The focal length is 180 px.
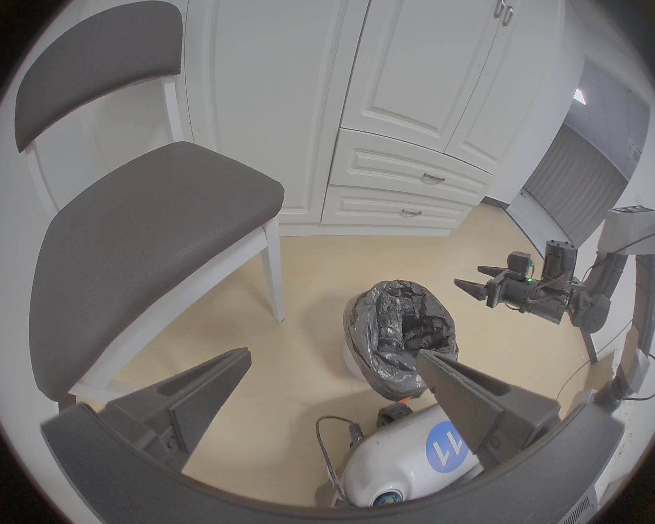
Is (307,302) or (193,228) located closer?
(193,228)

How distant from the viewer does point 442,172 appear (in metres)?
0.584

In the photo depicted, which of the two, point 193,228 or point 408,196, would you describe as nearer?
point 193,228

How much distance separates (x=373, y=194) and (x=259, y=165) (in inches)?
16.03

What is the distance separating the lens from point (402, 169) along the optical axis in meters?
0.564

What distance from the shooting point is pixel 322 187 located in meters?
0.590

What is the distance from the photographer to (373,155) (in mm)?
512

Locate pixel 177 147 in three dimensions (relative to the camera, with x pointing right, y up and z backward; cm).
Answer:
(-30.7, 23.3, -27.0)

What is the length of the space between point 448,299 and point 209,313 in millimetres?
922

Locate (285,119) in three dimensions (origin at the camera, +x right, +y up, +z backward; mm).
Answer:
(-110, 369, -397)

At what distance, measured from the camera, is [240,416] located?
1.176 feet

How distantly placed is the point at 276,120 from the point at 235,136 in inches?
4.65

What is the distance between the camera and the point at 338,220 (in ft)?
2.386

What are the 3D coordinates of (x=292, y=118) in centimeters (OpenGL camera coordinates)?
(-9.3, 37.3, -39.7)

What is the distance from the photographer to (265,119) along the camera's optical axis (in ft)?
1.265

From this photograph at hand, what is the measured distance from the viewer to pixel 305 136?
17.45 inches

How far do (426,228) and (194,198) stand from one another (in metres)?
0.971

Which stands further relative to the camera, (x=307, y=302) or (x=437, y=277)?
(x=437, y=277)

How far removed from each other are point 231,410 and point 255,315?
287 millimetres

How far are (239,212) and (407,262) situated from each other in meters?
0.764

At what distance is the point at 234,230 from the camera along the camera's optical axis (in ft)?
0.562

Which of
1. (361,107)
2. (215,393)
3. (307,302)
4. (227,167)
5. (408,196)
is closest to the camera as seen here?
(215,393)

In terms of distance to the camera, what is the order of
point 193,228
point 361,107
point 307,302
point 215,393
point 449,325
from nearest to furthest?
point 215,393 → point 193,228 → point 449,325 → point 361,107 → point 307,302
